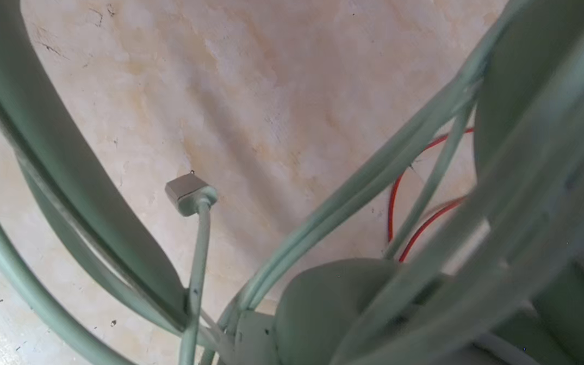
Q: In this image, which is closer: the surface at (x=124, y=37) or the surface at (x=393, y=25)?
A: The surface at (x=124, y=37).
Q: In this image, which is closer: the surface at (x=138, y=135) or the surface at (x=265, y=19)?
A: The surface at (x=138, y=135).
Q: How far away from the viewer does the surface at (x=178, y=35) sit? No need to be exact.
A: 30 cm.
